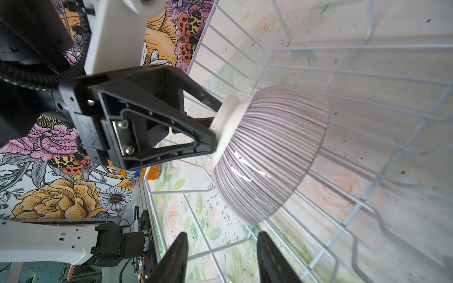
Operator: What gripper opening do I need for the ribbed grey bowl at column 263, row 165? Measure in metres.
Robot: Roughly 0.046 m.
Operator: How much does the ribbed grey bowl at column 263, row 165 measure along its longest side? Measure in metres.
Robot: I'd say 0.087 m.
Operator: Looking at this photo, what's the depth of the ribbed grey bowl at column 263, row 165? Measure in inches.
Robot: I'd estimate 3.5 in.
